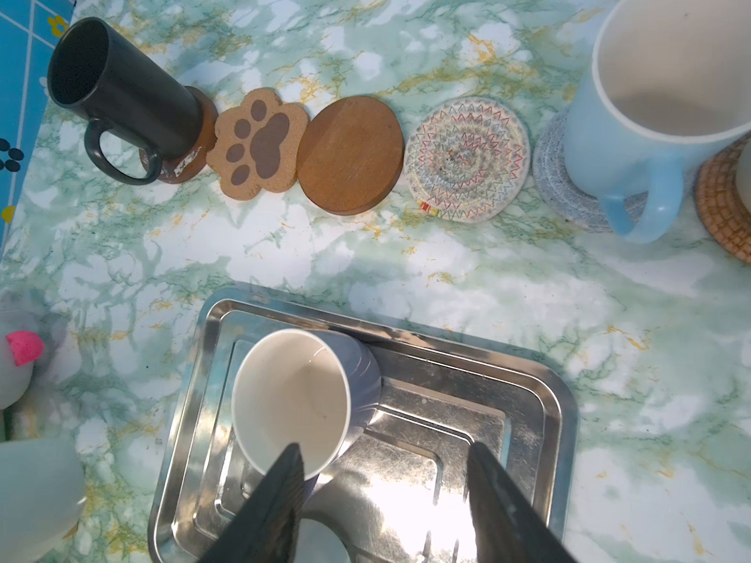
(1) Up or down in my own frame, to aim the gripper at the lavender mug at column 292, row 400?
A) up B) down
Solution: B) down
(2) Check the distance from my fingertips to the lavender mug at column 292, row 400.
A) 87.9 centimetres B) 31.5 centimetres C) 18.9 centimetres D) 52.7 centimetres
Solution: C) 18.9 centimetres
